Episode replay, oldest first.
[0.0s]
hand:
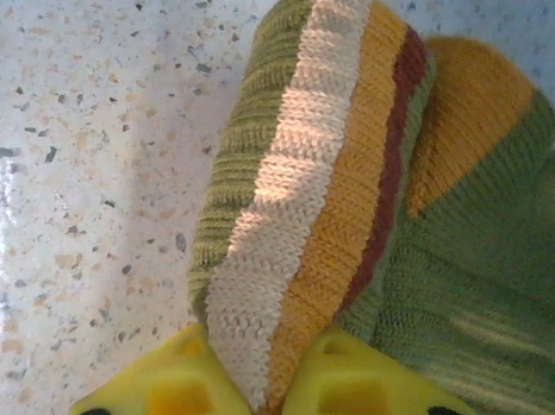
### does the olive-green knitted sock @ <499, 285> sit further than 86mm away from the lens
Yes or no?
Yes.

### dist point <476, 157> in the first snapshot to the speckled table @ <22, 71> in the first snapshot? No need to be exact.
116mm.

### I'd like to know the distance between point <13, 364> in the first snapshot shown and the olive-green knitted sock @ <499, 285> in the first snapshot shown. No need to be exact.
115mm.

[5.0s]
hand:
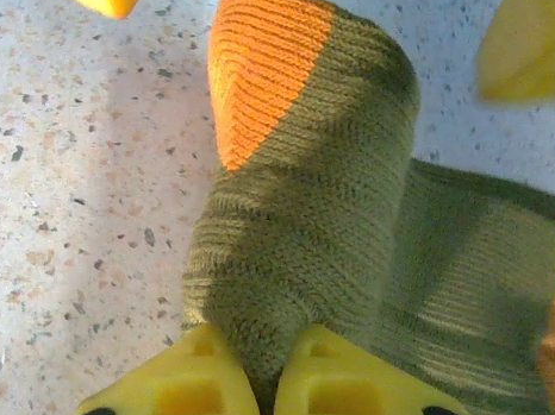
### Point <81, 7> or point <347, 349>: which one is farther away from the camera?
Point <81, 7>.

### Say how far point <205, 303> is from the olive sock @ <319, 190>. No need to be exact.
32mm.

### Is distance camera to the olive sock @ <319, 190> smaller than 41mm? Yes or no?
No.

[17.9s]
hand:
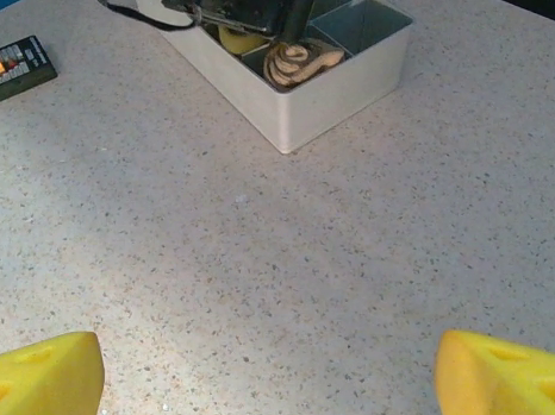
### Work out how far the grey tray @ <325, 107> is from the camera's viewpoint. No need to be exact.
417mm.

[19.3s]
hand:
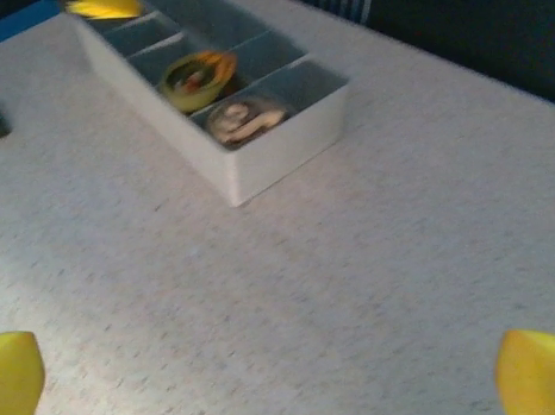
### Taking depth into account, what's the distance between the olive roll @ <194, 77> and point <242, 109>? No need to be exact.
66mm.

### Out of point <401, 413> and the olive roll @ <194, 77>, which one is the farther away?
The olive roll @ <194, 77>.

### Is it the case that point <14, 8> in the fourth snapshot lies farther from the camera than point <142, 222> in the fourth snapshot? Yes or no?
Yes.

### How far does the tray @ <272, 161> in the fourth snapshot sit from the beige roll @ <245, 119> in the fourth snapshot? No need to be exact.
53mm.

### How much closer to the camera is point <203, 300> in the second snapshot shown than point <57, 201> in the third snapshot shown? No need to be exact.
327mm.

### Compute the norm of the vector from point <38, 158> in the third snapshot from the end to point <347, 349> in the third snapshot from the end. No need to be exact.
86mm.

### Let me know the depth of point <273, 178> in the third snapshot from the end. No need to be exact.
97mm.

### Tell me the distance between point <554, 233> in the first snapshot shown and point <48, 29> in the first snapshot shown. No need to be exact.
145mm.

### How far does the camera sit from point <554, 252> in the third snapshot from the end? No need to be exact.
152mm.

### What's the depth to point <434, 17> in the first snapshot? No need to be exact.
143mm.

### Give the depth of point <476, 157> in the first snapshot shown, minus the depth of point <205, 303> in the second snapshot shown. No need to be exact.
26mm.

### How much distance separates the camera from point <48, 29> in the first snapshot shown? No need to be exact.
118mm.

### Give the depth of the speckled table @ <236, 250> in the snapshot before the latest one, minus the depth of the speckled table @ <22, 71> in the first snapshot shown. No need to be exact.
269mm.

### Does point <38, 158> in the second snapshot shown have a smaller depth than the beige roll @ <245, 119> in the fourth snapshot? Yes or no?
Yes.

